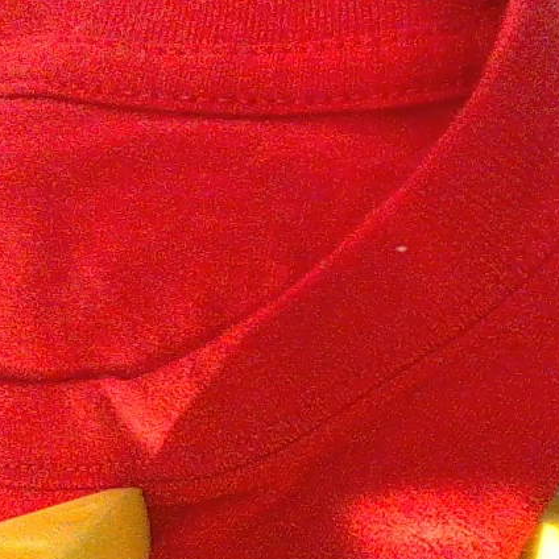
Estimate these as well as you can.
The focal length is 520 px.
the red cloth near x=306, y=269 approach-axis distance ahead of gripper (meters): 0.013
